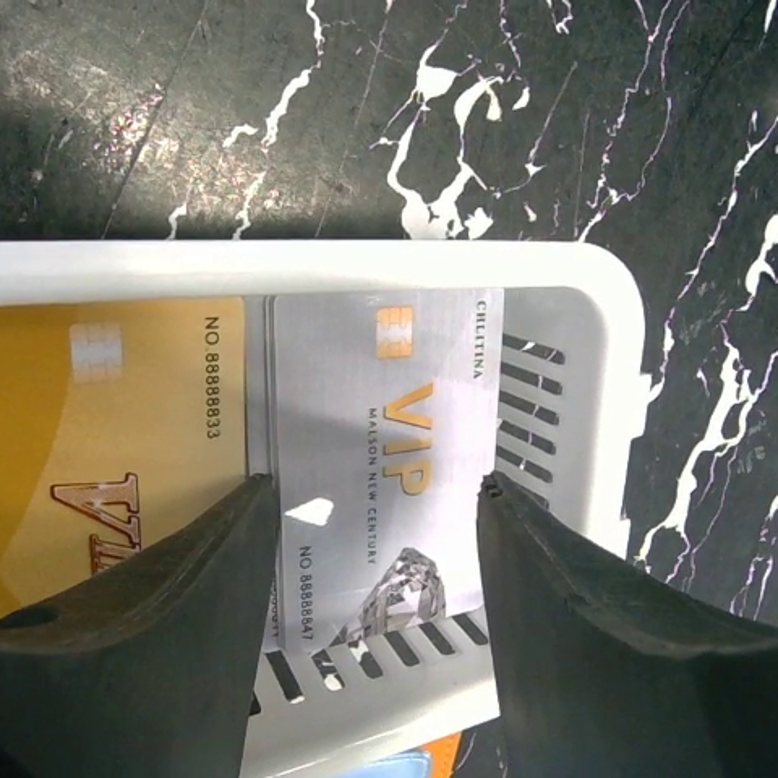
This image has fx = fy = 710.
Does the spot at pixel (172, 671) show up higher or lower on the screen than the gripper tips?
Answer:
lower
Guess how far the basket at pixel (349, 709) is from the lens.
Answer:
0.151 metres
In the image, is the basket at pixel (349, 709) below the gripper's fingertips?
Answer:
yes
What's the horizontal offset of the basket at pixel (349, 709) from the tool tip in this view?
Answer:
left by 0.006 metres
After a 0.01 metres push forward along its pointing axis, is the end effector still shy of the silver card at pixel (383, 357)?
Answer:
yes
